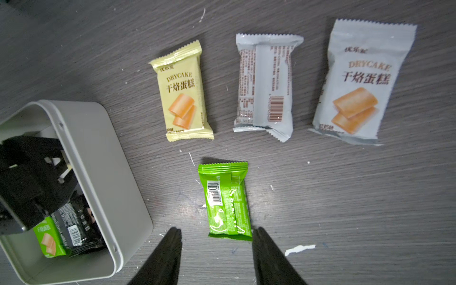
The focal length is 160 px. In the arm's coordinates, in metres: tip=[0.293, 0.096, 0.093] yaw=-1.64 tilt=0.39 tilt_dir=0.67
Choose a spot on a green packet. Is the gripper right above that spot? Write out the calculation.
Green packet: at (220, 176)
Spot straight below the gripper: (242, 182)
Offset right in the picture: about -0.024 m
Offset up in the picture: about 0.003 m
Picture right, in the arm's axes = (cos(yaw), sin(yaw)) = (cos(-1.64), sin(-1.64)) = (-0.069, -0.998)
Picture up, in the arm's axes = (-sin(yaw), cos(yaw)) = (0.998, -0.069)
Move = offset right * picture right + offset up * picture up = -0.024 * (-0.069, -0.998) + 0.003 * (0.998, -0.069) = (0.005, 0.024) m
Goal = tip + move = (0.293, 0.096) + (0.005, 0.024) = (0.298, 0.120) m
Distance to move = sqrt(0.005^2 + 0.024^2) = 0.025 m
Lined up (within 0.02 m)? 0.025 >= 0.02, so no
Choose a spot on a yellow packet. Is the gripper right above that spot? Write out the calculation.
Yellow packet: at (176, 67)
Spot straight below the gripper: (242, 182)
Offset right in the picture: about -0.067 m
Offset up in the picture: about 0.108 m
Picture right, in the arm's axes = (cos(yaw), sin(yaw)) = (cos(-1.64), sin(-1.64)) = (-0.069, -0.998)
Picture up, in the arm's axes = (-sin(yaw), cos(yaw)) = (0.998, -0.069)
Move = offset right * picture right + offset up * picture up = -0.067 * (-0.069, -0.998) + 0.108 * (0.998, -0.069) = (0.112, 0.059) m
Goal = tip + move = (0.293, 0.096) + (0.112, 0.059) = (0.405, 0.155) m
Distance to move = sqrt(0.112^2 + 0.059^2) = 0.127 m
Lined up (within 0.02 m)? 0.127 >= 0.02, so no
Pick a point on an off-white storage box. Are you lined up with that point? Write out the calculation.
Off-white storage box: at (78, 121)
Spot straight below the gripper: (242, 182)
Offset right in the picture: about -0.168 m
Offset up in the picture: about 0.058 m
Picture right, in the arm's axes = (cos(yaw), sin(yaw)) = (cos(-1.64), sin(-1.64)) = (-0.069, -0.998)
Picture up, in the arm's axes = (-sin(yaw), cos(yaw)) = (0.998, -0.069)
Move = offset right * picture right + offset up * picture up = -0.168 * (-0.069, -0.998) + 0.058 * (0.998, -0.069) = (0.069, 0.164) m
Goal = tip + move = (0.293, 0.096) + (0.069, 0.164) = (0.362, 0.260) m
Distance to move = sqrt(0.069^2 + 0.164^2) = 0.178 m
Lined up (within 0.02 m)? 0.178 >= 0.02, so no
